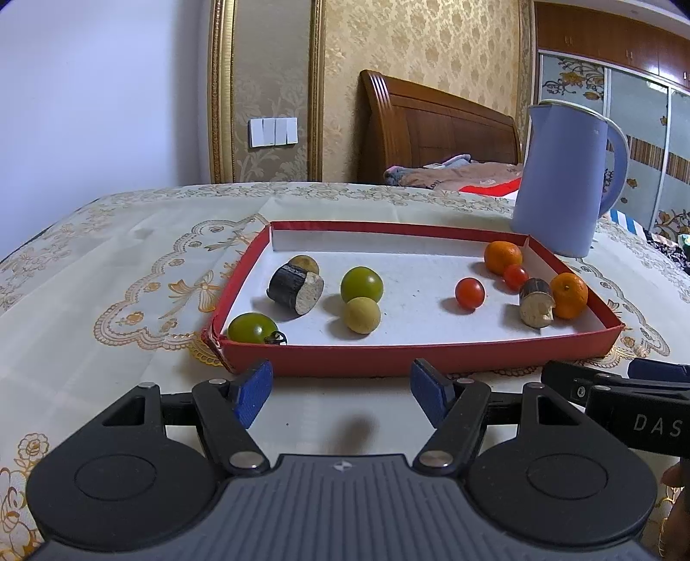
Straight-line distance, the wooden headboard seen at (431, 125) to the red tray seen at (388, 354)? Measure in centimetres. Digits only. 148.6
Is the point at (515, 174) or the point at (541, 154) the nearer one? point at (541, 154)
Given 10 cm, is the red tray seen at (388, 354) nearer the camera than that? No
